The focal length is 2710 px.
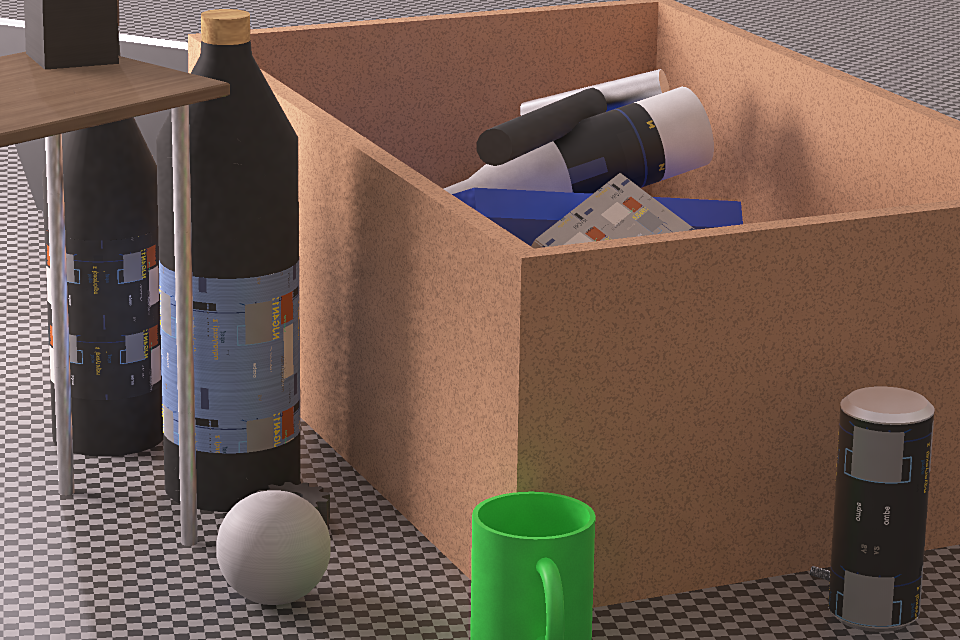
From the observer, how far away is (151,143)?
2.21 metres

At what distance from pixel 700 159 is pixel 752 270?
40.7 centimetres

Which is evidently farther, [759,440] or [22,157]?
[22,157]

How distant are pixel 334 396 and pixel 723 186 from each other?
0.43 m

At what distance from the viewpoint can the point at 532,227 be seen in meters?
1.85

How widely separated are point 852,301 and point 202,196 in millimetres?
398

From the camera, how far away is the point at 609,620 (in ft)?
5.15

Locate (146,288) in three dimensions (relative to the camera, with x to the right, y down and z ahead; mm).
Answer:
(-219, -21, 1783)

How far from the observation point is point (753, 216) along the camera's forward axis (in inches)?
80.75

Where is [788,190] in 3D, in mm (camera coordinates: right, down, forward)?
(227, -95, 1997)

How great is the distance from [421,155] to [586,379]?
1.980ft

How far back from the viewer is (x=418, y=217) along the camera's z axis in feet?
5.36

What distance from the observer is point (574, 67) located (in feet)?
7.03

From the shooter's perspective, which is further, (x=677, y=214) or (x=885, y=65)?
(x=885, y=65)

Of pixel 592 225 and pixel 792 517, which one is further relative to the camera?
pixel 592 225

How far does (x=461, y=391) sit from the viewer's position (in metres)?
1.60

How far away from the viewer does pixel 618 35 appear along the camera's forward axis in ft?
7.05
